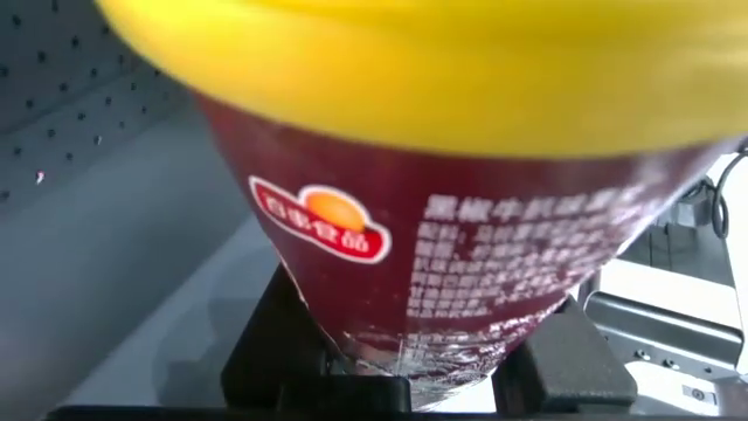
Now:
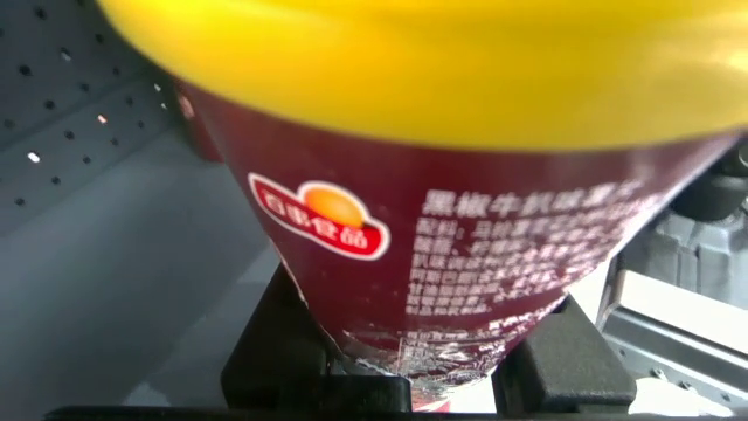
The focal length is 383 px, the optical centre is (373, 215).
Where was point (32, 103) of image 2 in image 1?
[47, 85]
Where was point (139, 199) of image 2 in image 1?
[142, 175]
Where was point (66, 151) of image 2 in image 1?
[78, 131]
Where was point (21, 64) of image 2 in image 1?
[39, 51]
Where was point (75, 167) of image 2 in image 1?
[85, 147]
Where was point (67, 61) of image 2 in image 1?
[77, 49]
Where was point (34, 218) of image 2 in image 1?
[47, 191]
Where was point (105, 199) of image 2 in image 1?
[111, 175]
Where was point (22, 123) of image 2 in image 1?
[39, 102]
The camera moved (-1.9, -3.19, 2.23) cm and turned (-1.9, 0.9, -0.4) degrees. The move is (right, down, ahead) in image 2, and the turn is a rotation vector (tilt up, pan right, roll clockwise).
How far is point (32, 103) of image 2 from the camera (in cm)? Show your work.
In image 1: (47, 85)
Lens distortion: small
Corrected for the turn = (47, 85) rotated by (1.9, -0.9, 0.4) degrees = (33, 66)
Disparity in y = 66 - 103 = -37 px
Pixels from centre = 66 - 215 = -149 px
Depth = (focal length * move down - pixels from centre * move ahead) / disparity = (383 * (-3.19) - (-149) * 2.23) / (-37) = (-1221.77 - (-332.27)) / (-37) = -889.5 / (-37) = 24.0 cm
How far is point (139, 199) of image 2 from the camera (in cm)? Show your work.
In image 1: (142, 175)
Lens distortion: small
Corrected for the turn = (142, 175) rotated by (1.9, -0.9, 0.4) degrees = (133, 160)
Disparity in y = 160 - 199 = -39 px
Pixels from centre = 160 - 215 = -55 px
Depth = (focal length * move down - pixels from centre * move ahead) / disparity = (383 * (-3.19) - (-55) * 2.23) / (-39) = (-1221.77 - (-122.65)) / (-39) = -1099.12 / (-39) = 28.2 cm
